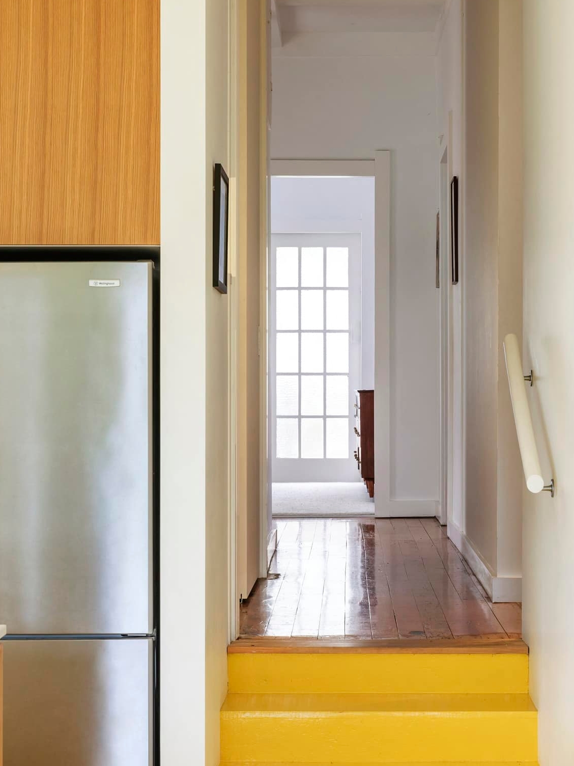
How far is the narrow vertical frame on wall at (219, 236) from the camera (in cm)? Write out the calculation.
Endpoints: (221, 163), (219, 292)
Physical size ≈ 31.9 cm
Size in pixels = √((221 − 219)² + (292 − 163)²) = 129 px
Focal length ≈ 1110 px
Distance = focal length × physical size ÷ size in pixels = 1110 × 31.9 ÷ 129 = 274.5 cm
